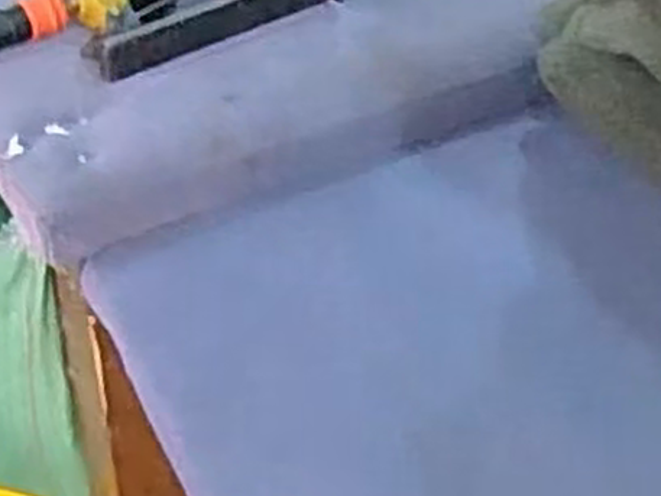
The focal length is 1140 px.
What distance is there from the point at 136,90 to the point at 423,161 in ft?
0.598

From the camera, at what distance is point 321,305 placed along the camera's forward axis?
1.945 feet

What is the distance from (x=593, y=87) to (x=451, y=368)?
22.3 cm

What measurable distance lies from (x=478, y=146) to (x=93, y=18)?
0.263m

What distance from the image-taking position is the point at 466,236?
650 millimetres

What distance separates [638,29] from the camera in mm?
616

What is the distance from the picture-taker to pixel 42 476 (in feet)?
3.042

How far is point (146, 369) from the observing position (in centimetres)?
57.6

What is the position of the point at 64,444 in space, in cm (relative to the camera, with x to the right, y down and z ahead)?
(-21.0, 15.5, 88.9)

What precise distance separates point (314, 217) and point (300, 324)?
0.091 m

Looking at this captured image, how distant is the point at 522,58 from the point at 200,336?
0.317m

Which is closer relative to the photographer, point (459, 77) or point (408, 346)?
point (408, 346)

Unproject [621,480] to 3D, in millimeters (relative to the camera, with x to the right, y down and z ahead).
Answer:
(135, 108, 537)

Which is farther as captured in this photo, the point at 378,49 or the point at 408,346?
the point at 378,49

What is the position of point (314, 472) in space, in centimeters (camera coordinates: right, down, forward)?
(-0.8, 10.4, 52.7)

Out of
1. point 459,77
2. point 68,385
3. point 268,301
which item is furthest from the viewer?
point 68,385

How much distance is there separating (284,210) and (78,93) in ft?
0.505

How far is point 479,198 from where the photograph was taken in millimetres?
681

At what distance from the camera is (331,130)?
70.7cm

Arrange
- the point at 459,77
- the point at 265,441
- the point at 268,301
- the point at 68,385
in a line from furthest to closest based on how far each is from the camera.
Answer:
the point at 68,385 > the point at 459,77 > the point at 268,301 > the point at 265,441

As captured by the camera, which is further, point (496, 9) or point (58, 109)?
point (496, 9)

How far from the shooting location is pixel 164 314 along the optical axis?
58.8 centimetres

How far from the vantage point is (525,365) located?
580 millimetres
